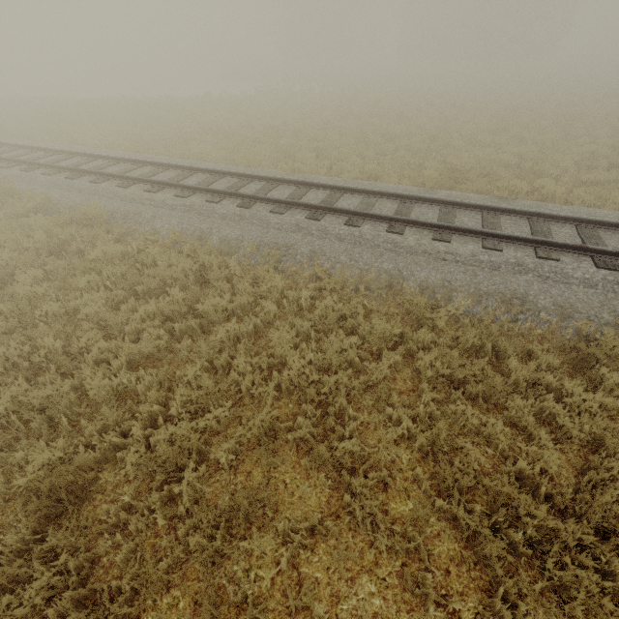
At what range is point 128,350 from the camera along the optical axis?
531 cm

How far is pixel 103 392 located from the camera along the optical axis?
15.0 feet

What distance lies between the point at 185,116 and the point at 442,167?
57.2 feet

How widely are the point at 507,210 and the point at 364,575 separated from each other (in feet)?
28.1

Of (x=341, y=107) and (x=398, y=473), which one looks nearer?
(x=398, y=473)

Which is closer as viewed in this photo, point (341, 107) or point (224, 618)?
point (224, 618)

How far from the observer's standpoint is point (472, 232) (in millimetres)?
7281

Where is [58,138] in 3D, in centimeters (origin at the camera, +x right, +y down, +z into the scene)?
(-1342, -913, 1655)

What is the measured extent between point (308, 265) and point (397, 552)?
5345 millimetres

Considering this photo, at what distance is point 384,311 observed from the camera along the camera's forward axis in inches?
236

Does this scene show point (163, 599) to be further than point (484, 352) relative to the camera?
No

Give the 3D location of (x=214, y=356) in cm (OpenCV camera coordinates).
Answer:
(-165, 81, 536)

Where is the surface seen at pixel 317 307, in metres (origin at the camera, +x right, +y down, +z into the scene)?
(0.16, -0.05, 5.99)

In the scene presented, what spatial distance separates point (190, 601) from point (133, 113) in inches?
1053

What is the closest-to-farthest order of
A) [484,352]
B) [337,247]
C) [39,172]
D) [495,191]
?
[484,352] < [337,247] < [495,191] < [39,172]

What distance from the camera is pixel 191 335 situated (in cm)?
608

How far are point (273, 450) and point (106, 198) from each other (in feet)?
32.4

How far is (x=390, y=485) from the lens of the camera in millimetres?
4004

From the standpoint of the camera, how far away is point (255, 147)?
14586mm

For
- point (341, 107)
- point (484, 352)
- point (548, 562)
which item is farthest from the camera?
point (341, 107)

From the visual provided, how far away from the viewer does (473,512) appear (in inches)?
141
